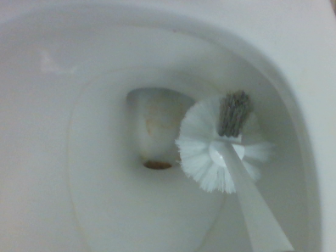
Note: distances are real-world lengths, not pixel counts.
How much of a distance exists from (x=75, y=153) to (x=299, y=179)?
0.806ft

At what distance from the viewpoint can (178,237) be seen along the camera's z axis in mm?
506

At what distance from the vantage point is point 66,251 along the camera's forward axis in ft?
1.60

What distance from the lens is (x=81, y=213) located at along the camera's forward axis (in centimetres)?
51.4

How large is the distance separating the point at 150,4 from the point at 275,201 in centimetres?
17.9

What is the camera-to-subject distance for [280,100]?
367mm

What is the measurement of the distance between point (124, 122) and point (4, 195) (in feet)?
0.60

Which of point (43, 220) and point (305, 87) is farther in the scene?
point (43, 220)

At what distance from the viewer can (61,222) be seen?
0.49 metres

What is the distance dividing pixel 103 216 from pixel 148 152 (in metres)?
0.11

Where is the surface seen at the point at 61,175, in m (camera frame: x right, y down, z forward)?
(-0.103, 0.048, 0.505)

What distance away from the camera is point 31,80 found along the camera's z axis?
433mm

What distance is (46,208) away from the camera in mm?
484

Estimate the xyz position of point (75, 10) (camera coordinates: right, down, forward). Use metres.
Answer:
(-0.059, -0.073, 0.335)

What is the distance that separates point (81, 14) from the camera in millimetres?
340

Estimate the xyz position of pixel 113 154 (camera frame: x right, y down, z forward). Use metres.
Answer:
(-0.060, 0.031, 0.564)

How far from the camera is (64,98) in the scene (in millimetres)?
488

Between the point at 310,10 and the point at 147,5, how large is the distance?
0.351ft

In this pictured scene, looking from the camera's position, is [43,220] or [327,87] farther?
[43,220]

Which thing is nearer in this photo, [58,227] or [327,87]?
[327,87]

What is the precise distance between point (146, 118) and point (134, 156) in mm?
55
